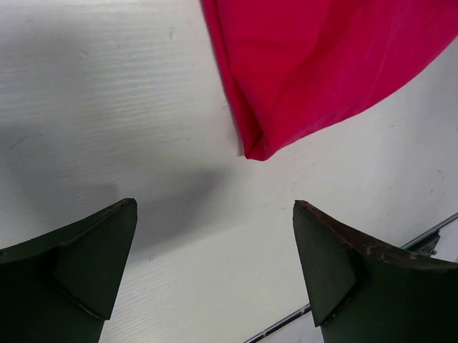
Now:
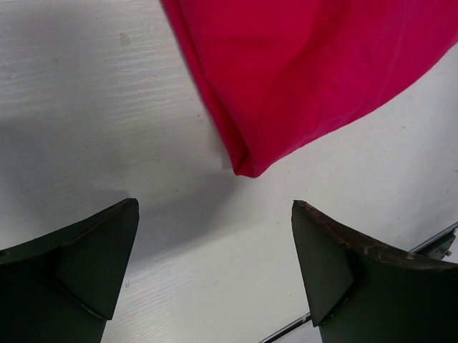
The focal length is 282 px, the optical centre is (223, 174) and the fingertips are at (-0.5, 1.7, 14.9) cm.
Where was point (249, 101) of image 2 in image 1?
[264, 94]
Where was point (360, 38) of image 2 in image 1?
[357, 45]
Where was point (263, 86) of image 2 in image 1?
[276, 82]
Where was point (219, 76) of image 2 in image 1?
[242, 72]
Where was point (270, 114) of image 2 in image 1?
[281, 106]
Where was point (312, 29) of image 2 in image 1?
[318, 37]
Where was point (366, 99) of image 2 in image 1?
[358, 99]
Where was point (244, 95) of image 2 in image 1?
[260, 89]
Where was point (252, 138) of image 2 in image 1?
[266, 126]
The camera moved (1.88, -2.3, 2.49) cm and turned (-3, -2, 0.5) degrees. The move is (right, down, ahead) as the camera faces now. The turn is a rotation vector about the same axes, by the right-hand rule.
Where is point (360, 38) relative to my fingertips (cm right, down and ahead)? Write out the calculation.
Match in image 1: (357, 45)
Lens distortion: small, but the parallax is too slight for a reliable depth
Estimated depth ≈ 15.6 cm
Right of the camera = (x - centre x) × depth / focal length = (360 - 223) × 15.6 / 282 = 7.6 cm
Down from the camera = (y - centre y) × depth / focal length = (38 - 174) × 15.6 / 282 = -7.5 cm
Offset = (right, down, depth) - fingertips = (7.6, -7.5, 15.6) - (-0.5, 1.7, 14.9) = (8.1, -9.2, 0.7) cm
Is that point where the fingertips would close? no
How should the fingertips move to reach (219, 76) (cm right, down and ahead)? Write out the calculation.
Match in image 1: (242, 72)
Lens distortion: small
Without the rotation = (242, 72) rotated by (3, 2, -0.5) degrees = (251, 54)
Shift in x = 251 - 219 = 32 px
Pixels from centre = 251 - 223 = 28 px
Depth = (focal length × move right - pixels from centre × move ahead) / shift = (282 × 1.88 - 28 × 2.49) / 32 = (530.16 - 69.72) / 32 = 460.44 / 32 = 14.4 cm
Right of the camera = (x - centre x) × depth / focal length = (219 - 223) × 14.4 / 282 = -0.2 cm
Down from the camera = (y - centre y) × depth / focal length = (76 - 174) × 14.4 / 282 = -5.0 cm
Offset = (right, down, depth) - fingertips = (-0.2, -5.0, 14.4) - (-0.5, 1.7, 14.9) = (0.3, -6.7, -0.5) cm
Is that point where the fingertips would close? no
